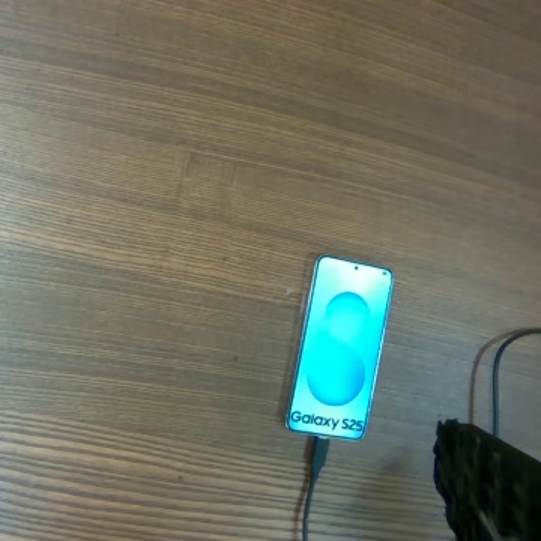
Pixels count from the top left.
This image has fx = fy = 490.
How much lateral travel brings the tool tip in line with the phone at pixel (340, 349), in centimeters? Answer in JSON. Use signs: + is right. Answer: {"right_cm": 10.0}
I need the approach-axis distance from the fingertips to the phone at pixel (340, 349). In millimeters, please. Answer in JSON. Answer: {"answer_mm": 261}
